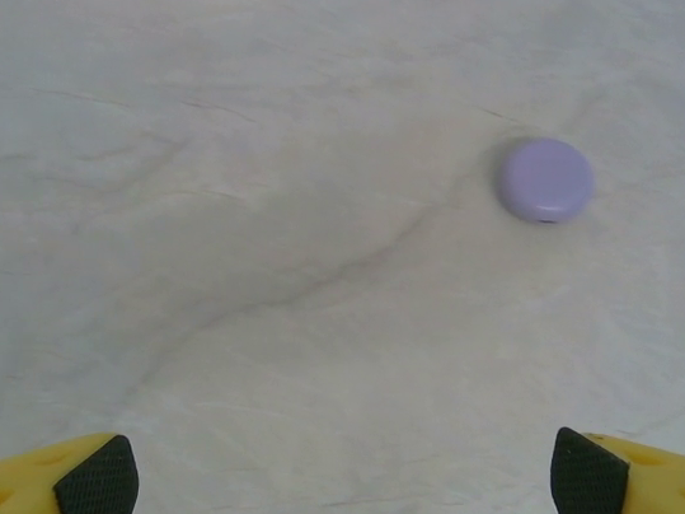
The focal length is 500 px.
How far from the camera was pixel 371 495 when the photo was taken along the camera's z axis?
9.29 inches

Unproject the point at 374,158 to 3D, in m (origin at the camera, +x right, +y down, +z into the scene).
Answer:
(0.019, -0.059, 0.301)

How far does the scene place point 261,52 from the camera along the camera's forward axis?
0.334 m

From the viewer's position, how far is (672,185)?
11.24 inches

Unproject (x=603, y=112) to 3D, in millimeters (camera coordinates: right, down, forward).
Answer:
(159, -88, 305)

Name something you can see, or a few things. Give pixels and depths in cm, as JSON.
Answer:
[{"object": "purple case", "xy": [545, 177], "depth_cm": 27.2}]

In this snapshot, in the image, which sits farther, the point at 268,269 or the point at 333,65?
the point at 333,65

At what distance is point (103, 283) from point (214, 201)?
7.8 cm

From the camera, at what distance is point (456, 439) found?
243mm

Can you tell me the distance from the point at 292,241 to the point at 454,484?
0.152 m

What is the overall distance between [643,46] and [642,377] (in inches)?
8.35

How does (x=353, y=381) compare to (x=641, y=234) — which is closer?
(x=353, y=381)

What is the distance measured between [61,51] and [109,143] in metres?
0.088

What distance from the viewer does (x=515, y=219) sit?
283 millimetres

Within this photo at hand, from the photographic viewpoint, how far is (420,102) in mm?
314

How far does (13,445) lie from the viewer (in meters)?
0.252

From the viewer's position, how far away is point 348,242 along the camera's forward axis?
0.928 feet

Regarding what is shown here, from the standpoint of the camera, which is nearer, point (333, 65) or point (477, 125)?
point (477, 125)
